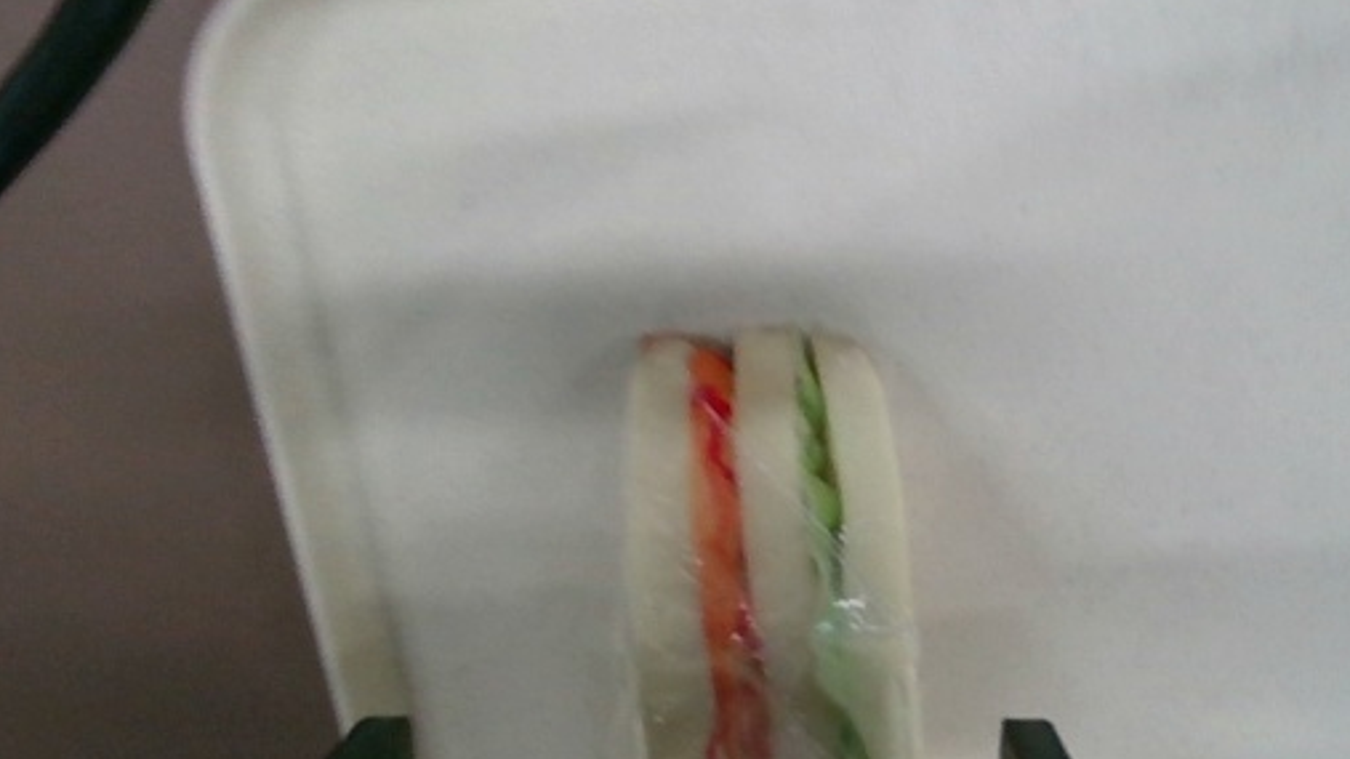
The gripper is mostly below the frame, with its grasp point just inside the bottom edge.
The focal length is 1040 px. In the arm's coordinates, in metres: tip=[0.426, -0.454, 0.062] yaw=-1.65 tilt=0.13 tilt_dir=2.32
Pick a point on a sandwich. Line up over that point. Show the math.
Sandwich: at (765, 661)
Where the gripper would land: (718, 728)
Gap right in the picture ≈ 0.008 m
Gap up in the picture ≈ 0.011 m
Picture right, in the arm's axes = (cos(yaw), sin(yaw)) = (cos(-1.65), sin(-1.65)) = (-0.079, -0.997)
Picture up, in the arm's axes = (-sin(yaw), cos(yaw)) = (0.997, -0.079)
Move = gap right × picture right + gap up × picture up = 0.008 × (-0.079, -0.997) + 0.011 × (0.997, -0.079) = (0.010, -0.009) m
Target = tip + move = (0.426, -0.454) + (0.010, -0.009) = (0.436, -0.463) m
Distance to move = √(0.010² + (-0.009)²) = 0.013 m
Lined up already (within 0.02 m)? 0.013 < 0.02, so yes
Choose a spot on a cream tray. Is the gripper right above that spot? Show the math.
Cream tray: at (1266, 153)
Where the gripper would land: (718, 728)
Gap right in the picture ≈ 0.097 m
Gap up in the picture ≈ 0.088 m
Picture right, in the arm's axes = (cos(yaw), sin(yaw)) = (cos(-1.65), sin(-1.65)) = (-0.079, -0.997)
Picture up, in the arm's axes = (-sin(yaw), cos(yaw)) = (0.997, -0.079)
Move = gap right × picture right + gap up × picture up = 0.097 × (-0.079, -0.997) + 0.088 × (0.997, -0.079) = (0.080, -0.104) m
Target = tip + move = (0.426, -0.454) + (0.080, -0.104) = (0.506, -0.558) m
Distance to move = √(0.080² + (-0.104)²) = 0.131 m
Lined up (within 0.02 m)? 0.131 ≥ 0.02, so no
